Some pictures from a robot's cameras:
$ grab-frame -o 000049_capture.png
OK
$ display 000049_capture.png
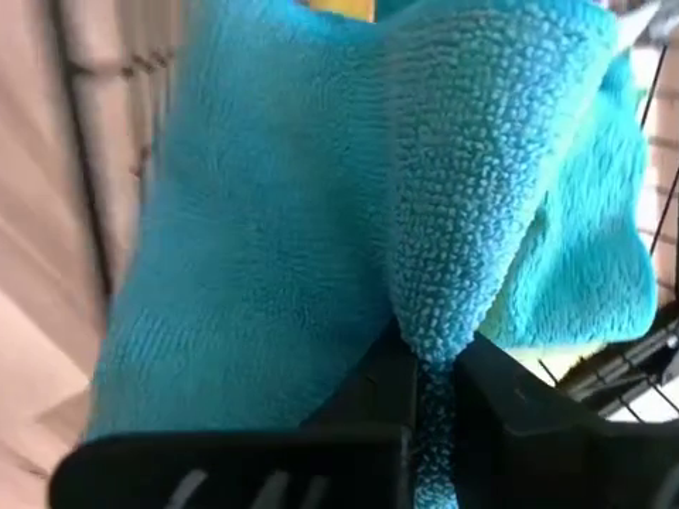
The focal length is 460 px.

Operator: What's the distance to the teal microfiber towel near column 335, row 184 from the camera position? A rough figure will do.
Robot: 107 millimetres
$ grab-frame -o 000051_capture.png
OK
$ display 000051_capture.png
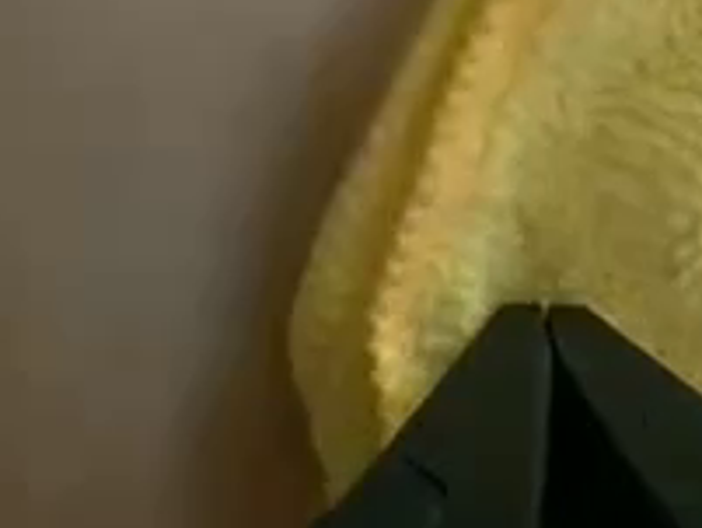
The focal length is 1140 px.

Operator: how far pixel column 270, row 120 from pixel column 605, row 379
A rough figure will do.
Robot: 39 millimetres
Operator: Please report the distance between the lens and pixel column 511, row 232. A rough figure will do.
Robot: 107 millimetres
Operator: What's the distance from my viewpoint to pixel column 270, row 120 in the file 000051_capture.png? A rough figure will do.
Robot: 105 millimetres
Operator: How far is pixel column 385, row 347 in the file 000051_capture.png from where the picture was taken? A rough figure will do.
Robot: 103 millimetres
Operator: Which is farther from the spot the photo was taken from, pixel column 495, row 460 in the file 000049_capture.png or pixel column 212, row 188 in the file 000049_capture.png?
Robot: pixel column 212, row 188 in the file 000049_capture.png
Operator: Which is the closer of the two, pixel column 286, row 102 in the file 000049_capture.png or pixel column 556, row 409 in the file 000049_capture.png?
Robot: pixel column 556, row 409 in the file 000049_capture.png
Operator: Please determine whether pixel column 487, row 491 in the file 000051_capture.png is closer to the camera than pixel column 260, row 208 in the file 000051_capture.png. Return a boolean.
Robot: true
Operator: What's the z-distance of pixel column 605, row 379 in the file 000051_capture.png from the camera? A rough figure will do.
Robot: 87 millimetres
